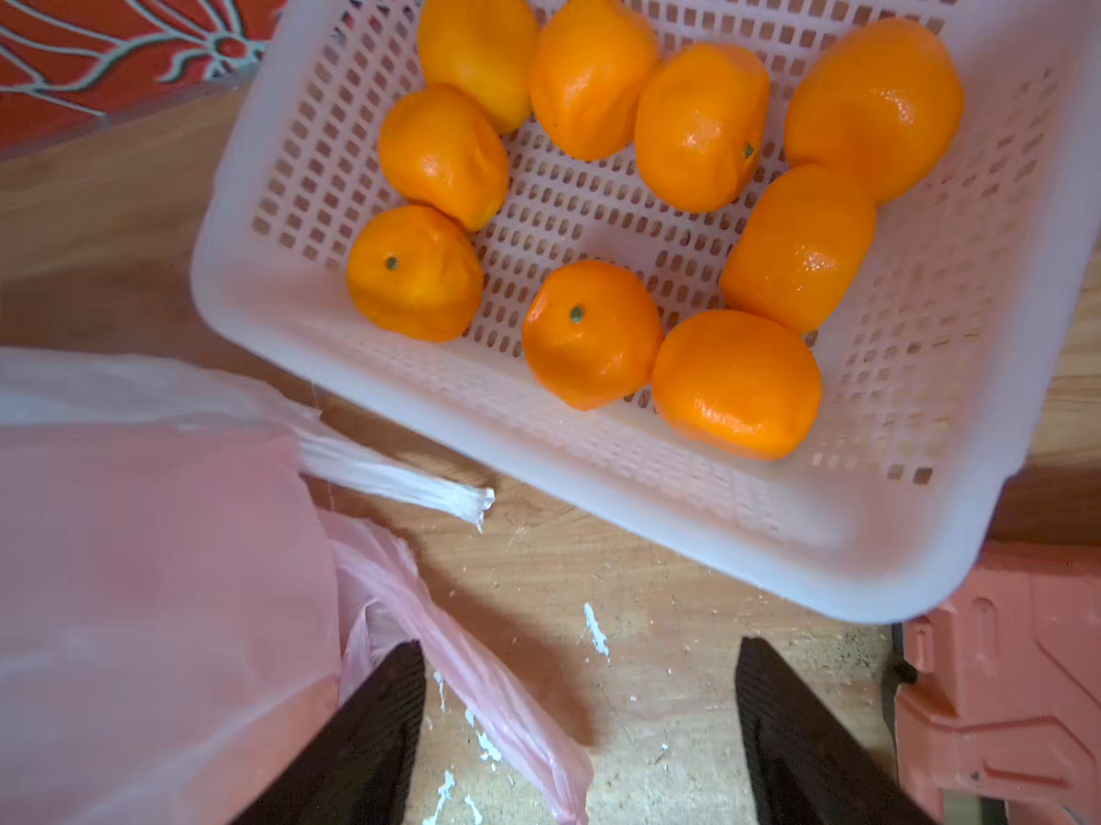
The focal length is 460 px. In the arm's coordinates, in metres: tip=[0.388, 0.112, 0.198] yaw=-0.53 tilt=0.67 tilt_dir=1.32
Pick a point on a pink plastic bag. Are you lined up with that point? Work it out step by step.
Pink plastic bag: at (84, 737)
Going straight down, the gripper lands at: (652, 554)
Offset right in the image ≈ -0.182 m
Offset up in the image ≈ -0.047 m
Image right, in the arm's axes = (cos(yaw), sin(yaw)) = (cos(-0.53), sin(-0.53)) = (0.863, -0.506)
Image up, in the arm's axes = (-sin(yaw), cos(yaw)) = (0.506, 0.863)
Move = offset right × image right + offset up × image up = -0.182 × (0.863, -0.506) + (-0.047) × (0.506, 0.863) = (-0.181, 0.052) m
Target = tip + move = (0.388, 0.112) + (-0.181, 0.052) = (0.207, 0.164) m
Distance to move = √((-0.181)² + 0.052²) = 0.188 m
Lined up (within 0.02 m)? 0.188 ≥ 0.02, so no
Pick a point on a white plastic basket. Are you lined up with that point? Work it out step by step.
White plastic basket: at (851, 525)
Going straight down, the gripper lands at: (652, 554)
Offset right in the image ≈ 0.085 m
Offset up in the image ≈ 0.022 m
Image right, in the arm's axes = (cos(yaw), sin(yaw)) = (cos(-0.53), sin(-0.53)) = (0.863, -0.506)
Image up, in the arm's axes = (-sin(yaw), cos(yaw)) = (0.506, 0.863)
Move = offset right × image right + offset up × image up = 0.085 × (0.863, -0.506) + 0.022 × (0.506, 0.863) = (0.084, -0.024) m
Target = tip + move = (0.388, 0.112) + (0.084, -0.024) = (0.472, 0.088) m
Distance to move = √(0.084² + (-0.024)²) = 0.087 m
Lined up (within 0.02 m)? 0.087 ≥ 0.02, so no
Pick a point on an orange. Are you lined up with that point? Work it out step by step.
Orange: at (879, 101)
Going straight down, the gripper lands at: (652, 554)
Offset right in the image ≈ 0.109 m
Offset up in the image ≈ 0.192 m
Image right, in the arm's axes = (cos(yaw), sin(yaw)) = (cos(-0.53), sin(-0.53)) = (0.863, -0.506)
Image up, in the arm's axes = (-sin(yaw), cos(yaw)) = (0.506, 0.863)
Move = offset right × image right + offset up × image up = 0.109 × (0.863, -0.506) + 0.192 × (0.506, 0.863) = (0.191, 0.111) m
Target = tip + move = (0.388, 0.112) + (0.191, 0.111) = (0.579, 0.223) m
Distance to move = √(0.191² + 0.111²) = 0.221 m
Lined up (within 0.02 m)? 0.221 ≥ 0.02, so no
